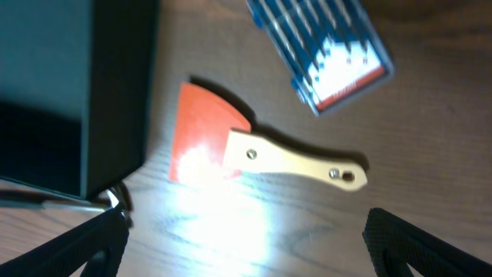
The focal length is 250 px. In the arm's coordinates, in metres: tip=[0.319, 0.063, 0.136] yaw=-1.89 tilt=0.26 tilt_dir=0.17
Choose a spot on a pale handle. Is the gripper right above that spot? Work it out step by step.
Pale handle: pixel (254, 155)
Going straight down, the gripper lands at: (263, 147)
Error right in the image ≈ -0.009 m
Error up in the image ≈ -0.008 m
Image right, in the arm's axes = (cos(yaw), sin(yaw)) = (cos(-1.89), sin(-1.89)) = (-0.314, -0.949)
Image up, in the arm's axes = (-sin(yaw), cos(yaw)) = (0.949, -0.314)
Move = error right × image right + error up × image up = -0.009 × (-0.314, -0.949) + (-0.008) × (0.949, -0.314) = (-0.005, 0.011) m
Goal = tip + move = (0.319, 0.063) + (-0.005, 0.011) = (0.314, 0.074) m
Length of the move = √((-0.005)² + 0.011²) = 0.012 m
Lined up (within 0.02 m)? 0.012 < 0.02, so yes
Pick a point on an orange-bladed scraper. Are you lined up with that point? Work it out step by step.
Orange-bladed scraper: pixel (217, 150)
Going straight down, the gripper lands at: (263, 147)
Error right in the image ≈ -0.042 m
Error up in the image ≈ -0.006 m
Image right, in the arm's axes = (cos(yaw), sin(yaw)) = (cos(-1.89), sin(-1.89)) = (-0.314, -0.949)
Image up, in the arm's axes = (-sin(yaw), cos(yaw)) = (0.949, -0.314)
Move = error right × image right + error up × image up = -0.042 × (-0.314, -0.949) + (-0.006) × (0.949, -0.314) = (0.007, 0.042) m
Goal = tip + move = (0.319, 0.063) + (0.007, 0.042) = (0.326, 0.105) m
Length of the move = √(0.007² + 0.042²) = 0.043 m
Lined up (within 0.02 m)? 0.043 ≥ 0.02, so no
